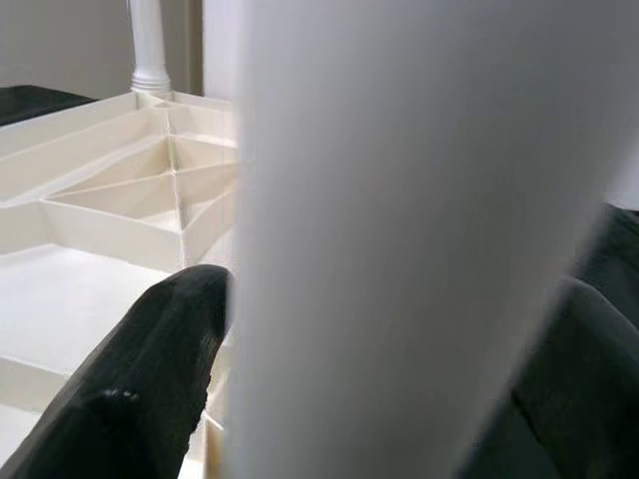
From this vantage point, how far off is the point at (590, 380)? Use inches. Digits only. 2.6
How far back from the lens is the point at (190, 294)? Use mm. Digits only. 75
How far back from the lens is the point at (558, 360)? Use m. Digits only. 0.072
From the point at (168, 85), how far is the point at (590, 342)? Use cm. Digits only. 55.4
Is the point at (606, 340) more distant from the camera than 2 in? Yep
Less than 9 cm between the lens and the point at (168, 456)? Yep
